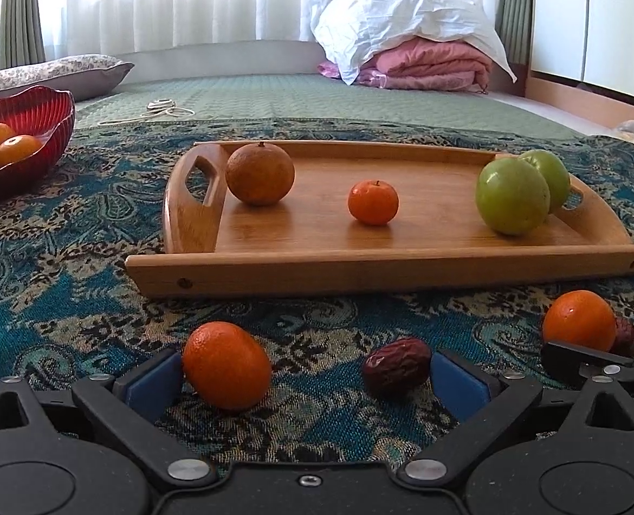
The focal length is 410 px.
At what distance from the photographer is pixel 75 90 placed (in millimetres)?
1059

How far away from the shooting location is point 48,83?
3.211 feet

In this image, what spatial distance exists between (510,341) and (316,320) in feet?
0.334

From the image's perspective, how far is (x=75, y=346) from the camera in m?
0.166

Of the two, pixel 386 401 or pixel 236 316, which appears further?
pixel 236 316

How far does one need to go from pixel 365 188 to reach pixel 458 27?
1358 millimetres

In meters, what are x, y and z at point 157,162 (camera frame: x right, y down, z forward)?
(-0.177, -0.105, 0.417)

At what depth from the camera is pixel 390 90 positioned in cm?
128.2

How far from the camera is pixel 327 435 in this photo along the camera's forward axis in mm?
141

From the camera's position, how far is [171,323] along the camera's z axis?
191 mm

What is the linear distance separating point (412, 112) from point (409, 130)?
0.959 ft

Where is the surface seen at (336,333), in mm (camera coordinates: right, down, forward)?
(9, 37, 193)

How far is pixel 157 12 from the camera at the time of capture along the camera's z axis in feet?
4.420

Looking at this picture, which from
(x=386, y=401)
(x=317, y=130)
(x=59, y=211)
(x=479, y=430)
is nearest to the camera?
(x=479, y=430)

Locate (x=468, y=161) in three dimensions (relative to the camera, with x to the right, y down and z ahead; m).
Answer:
(0.181, -0.114, 0.451)

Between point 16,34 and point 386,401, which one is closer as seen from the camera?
point 386,401

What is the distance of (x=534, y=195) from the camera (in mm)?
254

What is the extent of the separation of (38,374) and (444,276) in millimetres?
213

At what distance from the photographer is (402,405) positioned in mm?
152

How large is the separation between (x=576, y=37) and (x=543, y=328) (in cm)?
157.9

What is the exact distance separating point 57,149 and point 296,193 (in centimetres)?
28.5

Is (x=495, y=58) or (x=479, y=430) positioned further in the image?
(x=495, y=58)

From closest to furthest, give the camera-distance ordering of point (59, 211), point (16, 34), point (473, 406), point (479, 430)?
1. point (479, 430)
2. point (473, 406)
3. point (59, 211)
4. point (16, 34)
